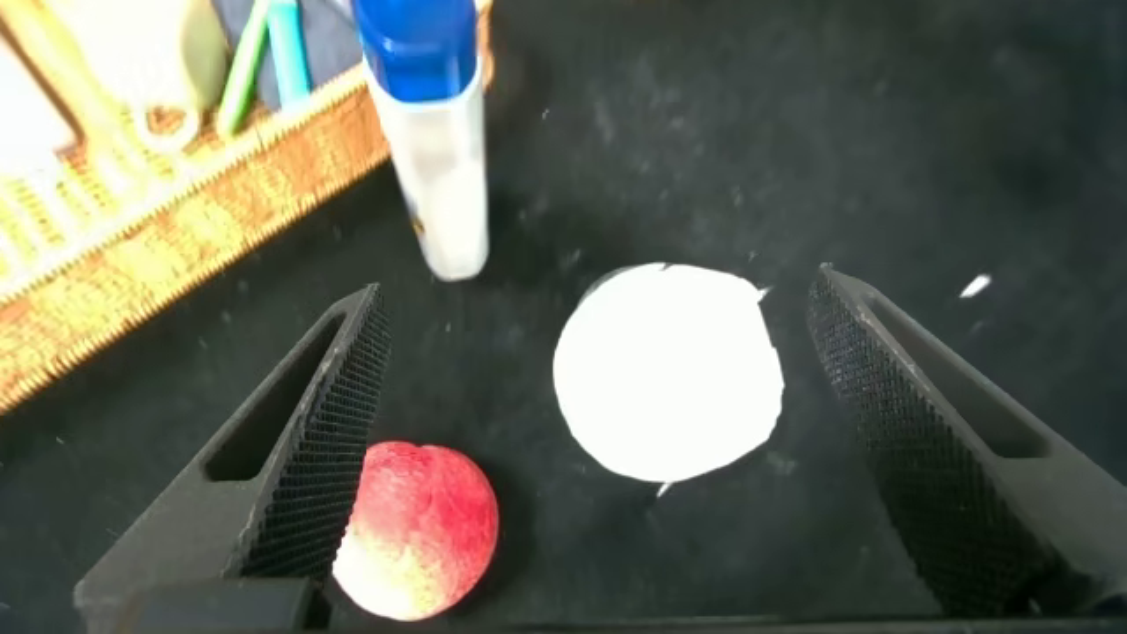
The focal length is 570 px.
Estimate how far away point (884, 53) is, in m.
0.36
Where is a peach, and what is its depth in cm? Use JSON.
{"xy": [418, 527], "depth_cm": 19.9}
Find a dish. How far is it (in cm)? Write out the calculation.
Location: (670, 368)
Edge pixels: (556, 399), (777, 353)
Span in the image = √((777 - 556)² + (399 - 353)²) = 226 px
Physical span ≈ 10.5 cm
Distance from the camera = focal length · physical span / span in the image = 570 · 10.5 / 226 = 26.5 cm
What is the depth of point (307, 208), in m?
0.30
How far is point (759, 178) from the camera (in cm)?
33.0
